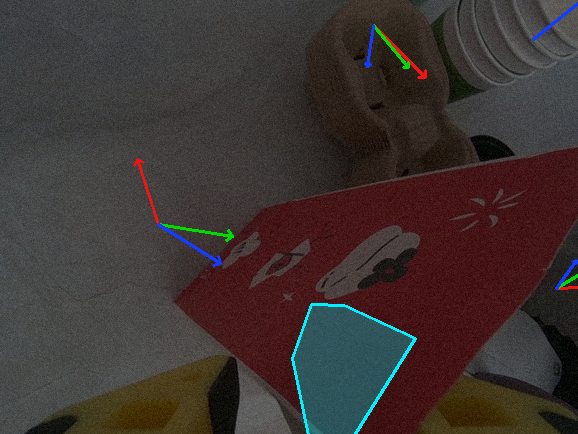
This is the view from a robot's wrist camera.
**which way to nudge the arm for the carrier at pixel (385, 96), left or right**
right

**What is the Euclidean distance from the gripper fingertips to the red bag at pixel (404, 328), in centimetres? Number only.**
2.9

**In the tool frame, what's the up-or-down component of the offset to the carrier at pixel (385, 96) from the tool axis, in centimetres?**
up: 3.3

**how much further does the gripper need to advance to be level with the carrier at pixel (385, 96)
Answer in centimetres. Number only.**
29.0

